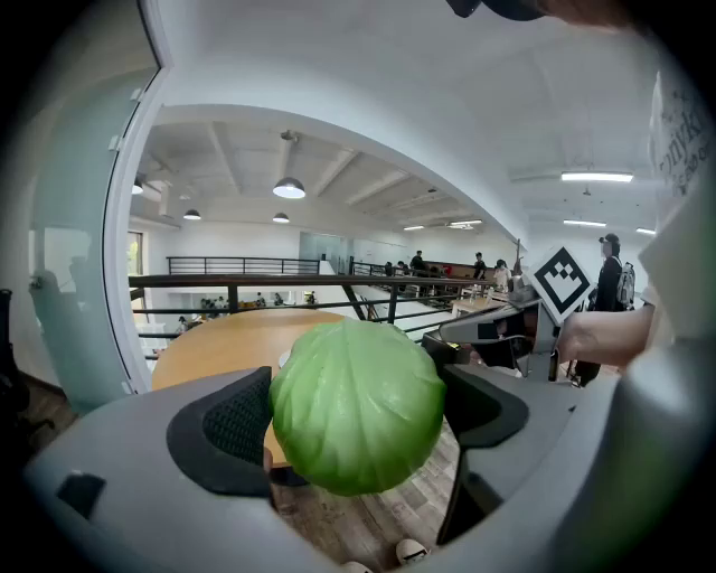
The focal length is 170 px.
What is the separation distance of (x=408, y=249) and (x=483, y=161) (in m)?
6.17

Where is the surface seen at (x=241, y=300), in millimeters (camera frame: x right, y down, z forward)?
(-4355, 553, 5528)

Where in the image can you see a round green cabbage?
[358,405]

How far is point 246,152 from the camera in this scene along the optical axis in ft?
10.11

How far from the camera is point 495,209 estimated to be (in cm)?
248.9

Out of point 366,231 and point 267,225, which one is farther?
point 366,231

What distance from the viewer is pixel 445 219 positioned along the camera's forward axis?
6216 millimetres

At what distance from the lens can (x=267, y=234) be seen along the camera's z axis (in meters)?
6.20

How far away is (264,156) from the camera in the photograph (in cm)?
337.0

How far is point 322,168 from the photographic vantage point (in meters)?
4.45

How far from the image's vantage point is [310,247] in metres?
7.19

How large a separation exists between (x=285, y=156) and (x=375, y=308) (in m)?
5.55

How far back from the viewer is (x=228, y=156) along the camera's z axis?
9.672 ft

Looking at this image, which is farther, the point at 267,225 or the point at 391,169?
the point at 267,225

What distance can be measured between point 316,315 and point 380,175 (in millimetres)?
5073

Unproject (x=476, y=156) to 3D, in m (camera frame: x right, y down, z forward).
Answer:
(1.974, -2.177, 2.063)

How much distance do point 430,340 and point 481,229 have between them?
651.1 centimetres
